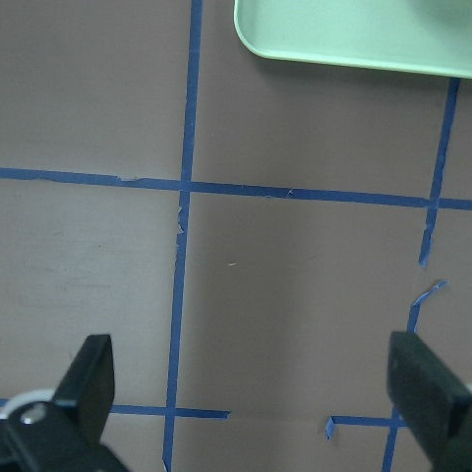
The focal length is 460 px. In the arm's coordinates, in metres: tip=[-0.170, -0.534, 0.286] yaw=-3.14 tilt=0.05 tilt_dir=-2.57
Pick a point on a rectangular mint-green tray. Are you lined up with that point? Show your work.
Rectangular mint-green tray: at (454, 38)
Where the gripper would land: (222, 222)
Error right in the image ≈ 0.209 m
Error up in the image ≈ 0.163 m
Image right, in the arm's axes = (cos(yaw), sin(yaw)) = (cos(-3.14), sin(-3.14)) = (-1.000, -0.002)
Image up, in the arm's axes = (-sin(yaw), cos(yaw)) = (0.002, -1.000)
Move = error right × image right + error up × image up = 0.209 × (-1.000, -0.002) + 0.163 × (0.002, -1.000) = (-0.209, -0.163) m
Target = tip + move = (-0.170, -0.534) + (-0.209, -0.163) = (-0.379, -0.697) m
Distance to move = √((-0.209)² + (-0.163)²) = 0.265 m
Lined up (within 0.02 m)? 0.265 ≥ 0.02, so no
